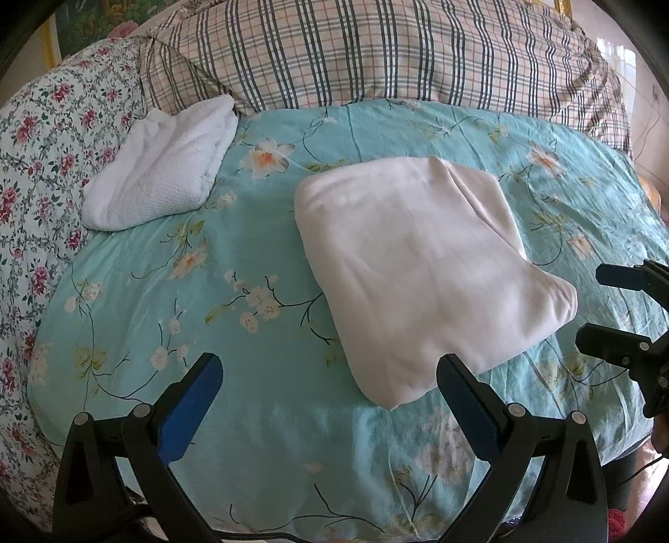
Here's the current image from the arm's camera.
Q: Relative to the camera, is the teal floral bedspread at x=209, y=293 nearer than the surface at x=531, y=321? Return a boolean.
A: False
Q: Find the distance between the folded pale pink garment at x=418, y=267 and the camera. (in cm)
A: Roughly 22 centimeters.
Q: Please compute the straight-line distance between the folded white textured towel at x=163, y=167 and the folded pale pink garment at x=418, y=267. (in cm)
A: Somewhere around 45 centimeters.
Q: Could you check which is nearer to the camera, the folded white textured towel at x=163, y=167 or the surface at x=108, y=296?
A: The surface at x=108, y=296 is nearer.
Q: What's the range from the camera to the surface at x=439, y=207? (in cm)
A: Roughly 28 centimeters from the viewpoint.
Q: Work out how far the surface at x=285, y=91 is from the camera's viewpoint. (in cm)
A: 48 centimeters, roughly.
